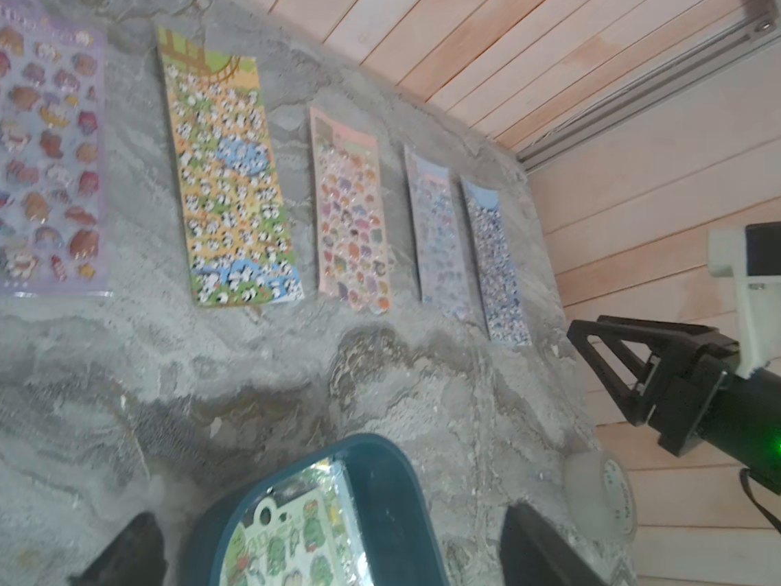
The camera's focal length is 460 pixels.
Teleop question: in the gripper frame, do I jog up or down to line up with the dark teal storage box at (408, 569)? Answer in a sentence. To aim directly at the dark teal storage box at (408, 569), the end effector must shift, in its own frame, down.
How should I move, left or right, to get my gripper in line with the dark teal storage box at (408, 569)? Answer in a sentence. Compared with the jaws, the dark teal storage box at (408, 569) is off to the right.
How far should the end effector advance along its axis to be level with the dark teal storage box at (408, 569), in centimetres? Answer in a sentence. Along where the gripper points, the separation between its tips and the dark teal storage box at (408, 569) is 13.9 cm.
